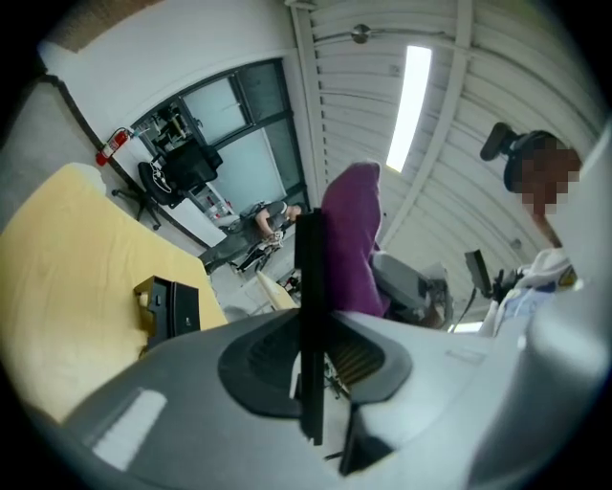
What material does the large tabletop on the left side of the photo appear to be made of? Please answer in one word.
Wood
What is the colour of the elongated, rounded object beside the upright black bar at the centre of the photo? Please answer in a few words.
Purple
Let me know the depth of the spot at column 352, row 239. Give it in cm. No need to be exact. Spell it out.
nine centimetres
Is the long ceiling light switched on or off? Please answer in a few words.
It is switched on.
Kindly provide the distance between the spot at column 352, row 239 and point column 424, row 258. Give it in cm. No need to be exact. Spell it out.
two hundred seventy centimetres
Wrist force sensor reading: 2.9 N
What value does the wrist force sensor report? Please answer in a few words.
2.9 N
